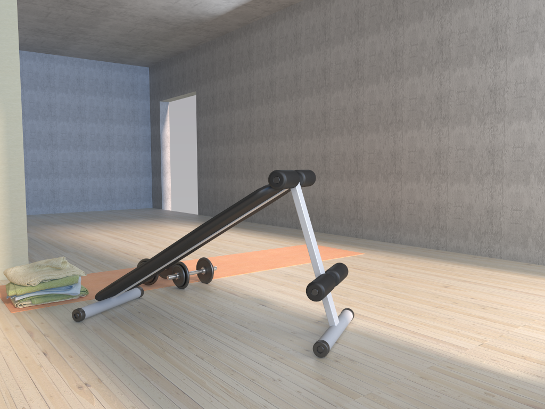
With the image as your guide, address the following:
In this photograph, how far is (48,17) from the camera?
6.23 m

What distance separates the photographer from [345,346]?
2.00 meters

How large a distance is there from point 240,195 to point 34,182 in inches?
151

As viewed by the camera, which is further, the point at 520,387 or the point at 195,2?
the point at 195,2

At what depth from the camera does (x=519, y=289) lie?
291cm

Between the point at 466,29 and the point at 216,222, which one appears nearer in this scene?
the point at 216,222

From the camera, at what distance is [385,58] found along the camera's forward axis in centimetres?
473

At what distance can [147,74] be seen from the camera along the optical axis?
925cm

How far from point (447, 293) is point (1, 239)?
2963 mm

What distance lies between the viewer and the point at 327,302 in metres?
2.08

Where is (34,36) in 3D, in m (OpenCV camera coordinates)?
(-3.58, -2.52, 7.09)

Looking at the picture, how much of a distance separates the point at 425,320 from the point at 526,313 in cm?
56

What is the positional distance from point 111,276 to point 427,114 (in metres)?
3.09

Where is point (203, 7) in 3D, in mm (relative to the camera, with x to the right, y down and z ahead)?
(-858, -2449, 5879)

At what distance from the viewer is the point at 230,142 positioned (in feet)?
23.2

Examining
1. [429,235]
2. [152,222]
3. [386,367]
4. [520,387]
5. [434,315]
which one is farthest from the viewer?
[152,222]

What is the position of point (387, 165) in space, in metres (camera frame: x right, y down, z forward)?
(1.16, -0.39, 4.78)

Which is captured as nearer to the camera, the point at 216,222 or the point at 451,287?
the point at 216,222

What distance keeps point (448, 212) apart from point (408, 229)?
473mm

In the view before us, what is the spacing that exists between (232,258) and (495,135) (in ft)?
7.90

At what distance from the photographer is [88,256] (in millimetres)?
4118

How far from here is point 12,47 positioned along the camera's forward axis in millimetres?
3227

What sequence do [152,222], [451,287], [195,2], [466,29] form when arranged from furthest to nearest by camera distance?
[152,222] → [195,2] → [466,29] → [451,287]
